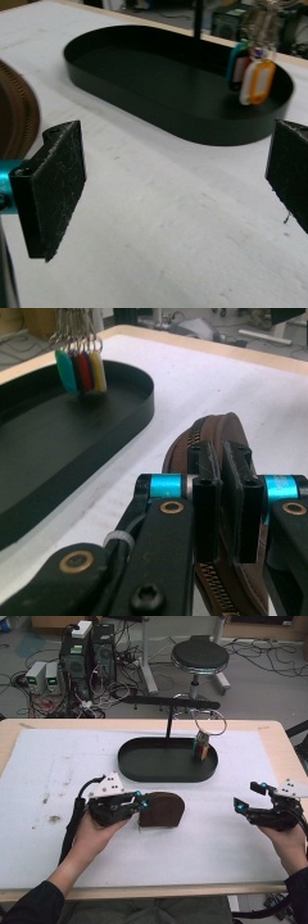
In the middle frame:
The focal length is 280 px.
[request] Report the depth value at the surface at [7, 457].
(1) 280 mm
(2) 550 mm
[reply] (1)
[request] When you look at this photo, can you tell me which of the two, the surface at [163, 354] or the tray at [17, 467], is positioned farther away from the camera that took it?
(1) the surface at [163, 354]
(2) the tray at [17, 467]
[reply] (1)
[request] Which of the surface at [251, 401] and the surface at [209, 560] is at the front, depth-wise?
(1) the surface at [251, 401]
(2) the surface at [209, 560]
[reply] (2)
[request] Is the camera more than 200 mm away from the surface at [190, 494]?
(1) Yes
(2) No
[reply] (2)
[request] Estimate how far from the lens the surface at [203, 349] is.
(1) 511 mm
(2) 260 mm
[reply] (1)
